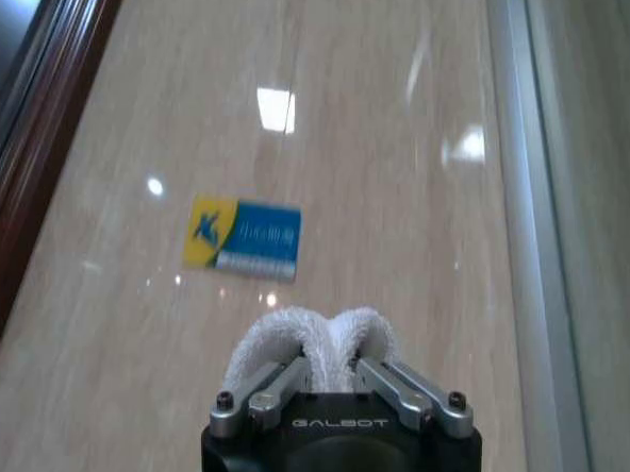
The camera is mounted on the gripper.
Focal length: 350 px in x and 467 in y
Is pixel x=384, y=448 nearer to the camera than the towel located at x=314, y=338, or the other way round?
Pixel x=384, y=448.
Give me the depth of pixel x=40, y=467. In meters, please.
About 0.289m.
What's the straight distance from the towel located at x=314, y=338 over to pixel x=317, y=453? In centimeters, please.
About 6.3cm.
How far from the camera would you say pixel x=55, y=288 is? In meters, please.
About 0.337m.
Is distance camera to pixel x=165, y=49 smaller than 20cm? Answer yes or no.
No.
